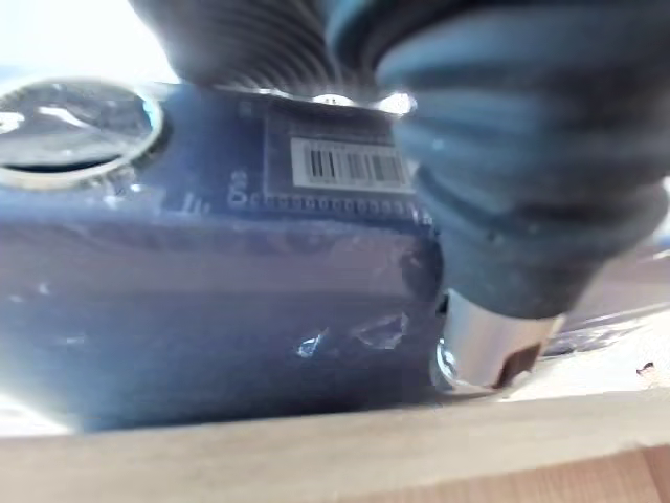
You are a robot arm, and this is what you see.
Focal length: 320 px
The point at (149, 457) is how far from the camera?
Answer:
About 10.4 cm.
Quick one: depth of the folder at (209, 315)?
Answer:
About 10.0 cm.
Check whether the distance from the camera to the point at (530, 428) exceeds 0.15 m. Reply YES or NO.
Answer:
NO.
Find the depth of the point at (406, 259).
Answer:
About 9.3 cm.
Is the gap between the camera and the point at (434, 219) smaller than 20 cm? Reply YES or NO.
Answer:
YES.
